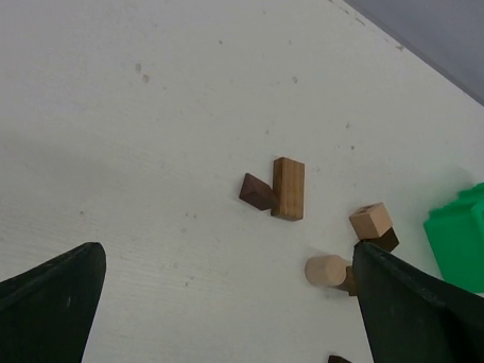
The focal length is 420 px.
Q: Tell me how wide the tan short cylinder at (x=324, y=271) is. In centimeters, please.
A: Approx. 3.9 cm
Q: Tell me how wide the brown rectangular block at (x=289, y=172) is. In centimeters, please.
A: Approx. 3.2 cm
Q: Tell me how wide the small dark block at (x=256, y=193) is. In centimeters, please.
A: Approx. 2.4 cm
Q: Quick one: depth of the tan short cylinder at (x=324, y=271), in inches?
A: Approx. 15.6 in
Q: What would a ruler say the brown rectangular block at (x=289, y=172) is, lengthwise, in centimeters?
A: Approx. 6.1 cm
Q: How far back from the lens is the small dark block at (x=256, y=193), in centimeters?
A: Approx. 37.9 cm
